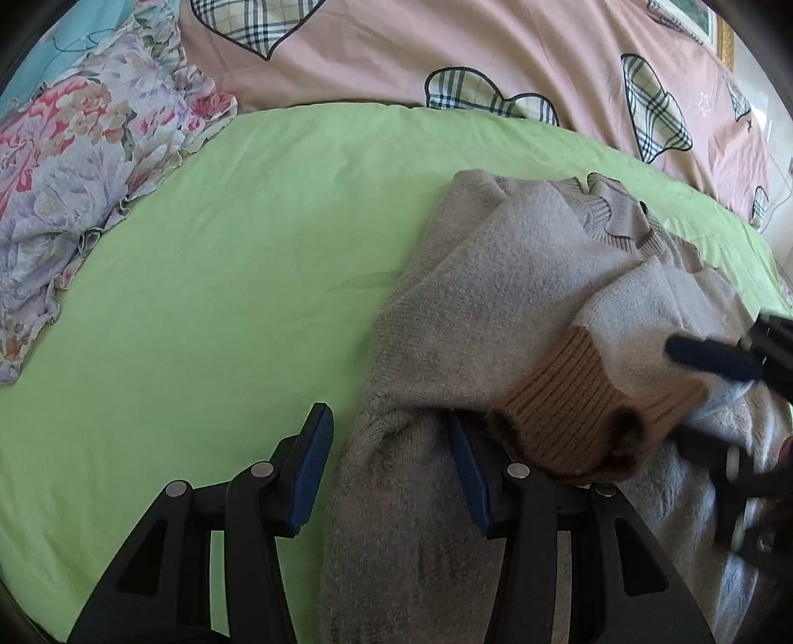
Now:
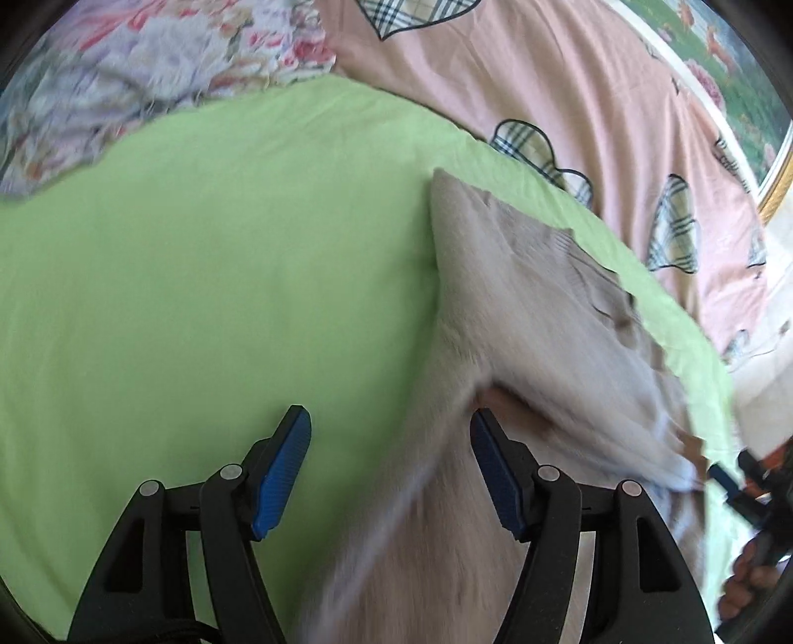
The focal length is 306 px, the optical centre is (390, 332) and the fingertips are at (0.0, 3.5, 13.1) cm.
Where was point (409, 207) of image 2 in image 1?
[356, 222]
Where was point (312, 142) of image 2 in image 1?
[238, 197]
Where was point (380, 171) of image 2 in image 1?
[313, 196]
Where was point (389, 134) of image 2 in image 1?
[313, 150]
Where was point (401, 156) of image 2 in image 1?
[332, 167]
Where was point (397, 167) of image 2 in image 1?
[331, 182]
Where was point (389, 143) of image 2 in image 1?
[316, 159]
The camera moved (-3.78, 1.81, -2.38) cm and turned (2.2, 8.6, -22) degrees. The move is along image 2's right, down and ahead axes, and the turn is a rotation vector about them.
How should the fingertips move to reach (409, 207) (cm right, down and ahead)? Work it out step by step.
Same point in image 1: (356, 222)
Lens distortion: small
Corrected for the turn = (356, 222) rotated by (-2.2, -8.6, 22) degrees = (353, 220)
Shift in x = 353 - 409 = -56 px
Pixels from centre = 353 - 390 = -37 px
Depth = (focal length · move right - pixels from centre · move ahead) / shift = (306 · (-3.78) - (-37) · (-2.38)) / (-56) = (-1156.68 - 88.06) / (-56) = -1244.74 / (-56) = 22.2 cm
Right of the camera ≈ 1.5 cm
Down from the camera ≈ -9.7 cm
From the fingertips = (right, down, depth) - fingertips = (1.5, -9.7, 22.2) - (0.0, 3.5, 13.1) = (1.5, -13.2, 9.1) cm
Between the fingers? no
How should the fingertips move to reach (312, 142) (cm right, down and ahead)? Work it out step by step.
Same point in image 1: (238, 197)
Lens distortion: significant, but it mostly cancels in the depth
Corrected for the turn = (238, 197) rotated by (-2.2, -8.6, 22) degrees = (246, 143)
Shift in x = 246 - 312 = -66 px
Pixels from centre = 246 - 390 = -144 px
Depth = (focal length · move right - pixels from centre · move ahead) / shift = (306 · (-3.78) - (-144) · (-2.38)) / (-66) = (-1156.68 - 342.72) / (-66) = -1499.4 / (-66) = 22.7 cm
Right of the camera ≈ -6.9 cm
Down from the camera ≈ -16.9 cm
From the fingertips = (right, down, depth) - fingertips = (-6.9, -16.9, 22.7) - (0.0, 3.5, 13.1) = (-6.9, -20.4, 9.6) cm
Between the fingers? no
